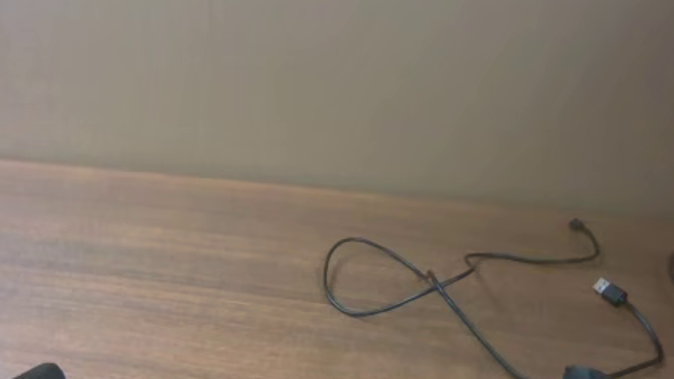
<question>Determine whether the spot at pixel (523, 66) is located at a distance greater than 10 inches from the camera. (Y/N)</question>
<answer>Y.</answer>
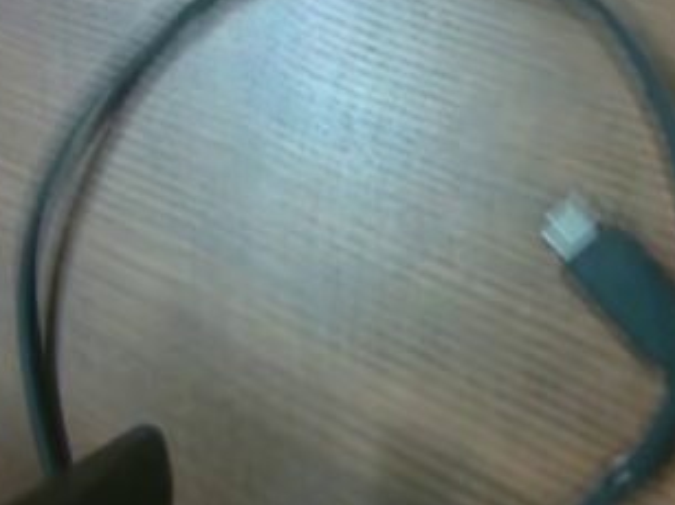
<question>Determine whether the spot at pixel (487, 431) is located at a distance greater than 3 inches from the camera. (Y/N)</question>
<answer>Y.</answer>
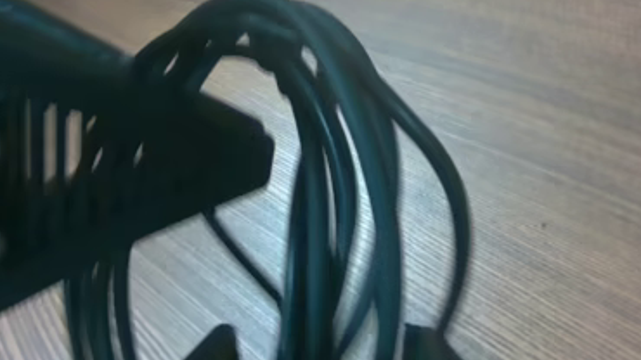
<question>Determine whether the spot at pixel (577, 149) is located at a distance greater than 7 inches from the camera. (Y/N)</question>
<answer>Y.</answer>
